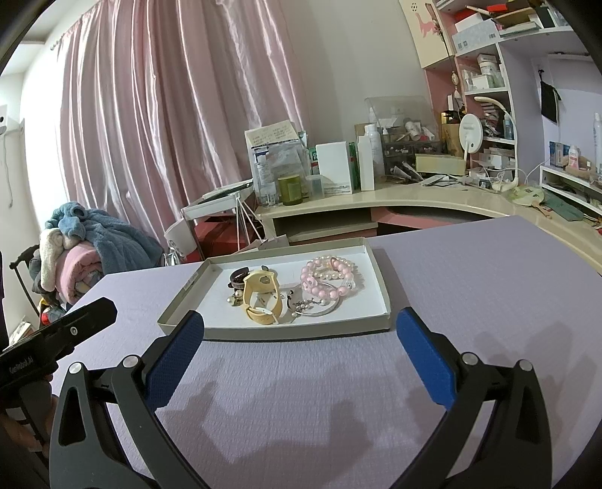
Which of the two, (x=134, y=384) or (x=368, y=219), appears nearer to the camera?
(x=134, y=384)

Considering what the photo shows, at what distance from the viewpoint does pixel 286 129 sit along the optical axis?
83.8cm

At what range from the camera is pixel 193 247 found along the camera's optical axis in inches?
28.52

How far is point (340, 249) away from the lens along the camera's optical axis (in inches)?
15.32

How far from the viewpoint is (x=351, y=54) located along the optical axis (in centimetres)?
83.0

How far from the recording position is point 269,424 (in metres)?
0.153

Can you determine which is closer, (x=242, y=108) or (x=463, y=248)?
(x=463, y=248)

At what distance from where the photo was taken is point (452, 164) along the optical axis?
2.464ft

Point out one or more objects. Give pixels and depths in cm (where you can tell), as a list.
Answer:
- yellow band (259, 296)
- shallow grey cardboard tray (294, 332): 23.2 cm
- dark cuff bracelet (237, 276)
- silver bangle (320, 306)
- cluttered cream desk (376, 203): 69.0 cm

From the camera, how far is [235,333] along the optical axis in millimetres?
243

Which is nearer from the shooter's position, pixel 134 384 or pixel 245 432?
pixel 134 384

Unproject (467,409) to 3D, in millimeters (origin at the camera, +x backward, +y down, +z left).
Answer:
(-38, 44, -45)

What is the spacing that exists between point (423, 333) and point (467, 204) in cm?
64.5

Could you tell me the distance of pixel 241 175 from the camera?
3.413 feet

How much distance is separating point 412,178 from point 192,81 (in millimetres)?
1058

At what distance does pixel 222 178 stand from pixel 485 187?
1.113 m

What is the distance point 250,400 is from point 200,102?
110.6 cm

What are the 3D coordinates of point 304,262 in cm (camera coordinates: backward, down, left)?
(-39.2, 3.0, -0.7)
